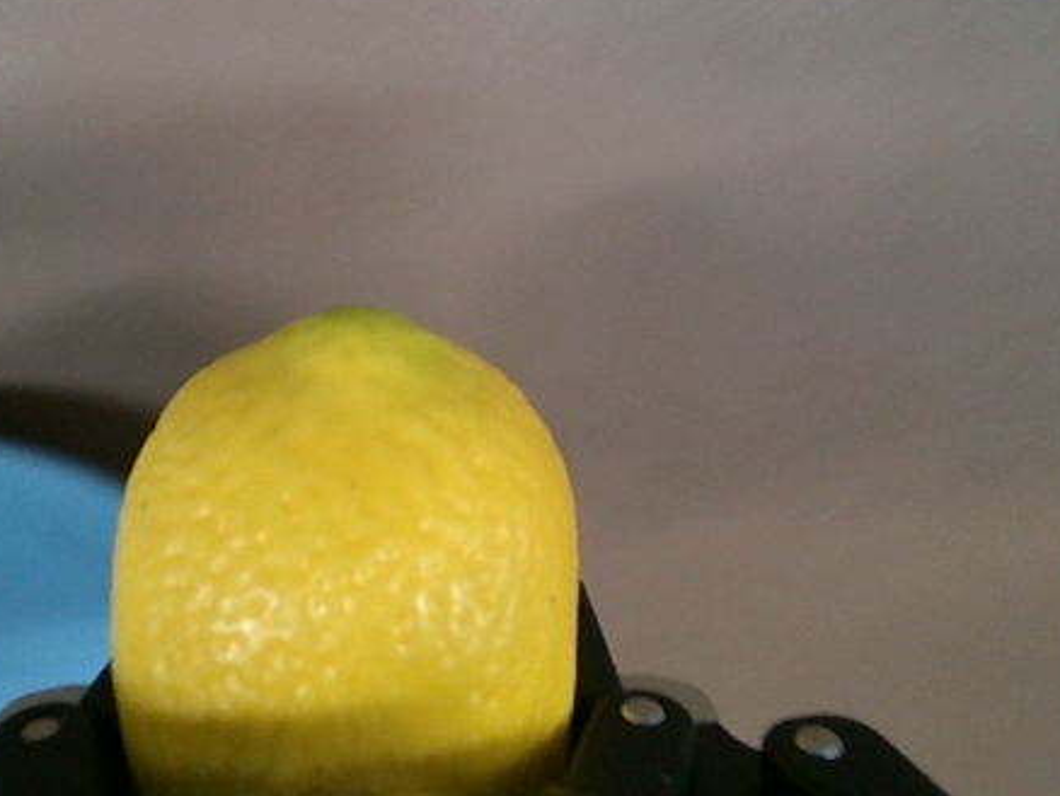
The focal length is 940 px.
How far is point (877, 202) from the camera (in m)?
0.222
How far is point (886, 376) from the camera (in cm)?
23.3
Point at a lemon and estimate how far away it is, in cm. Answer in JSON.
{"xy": [344, 589], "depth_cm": 10.1}
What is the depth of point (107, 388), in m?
0.223
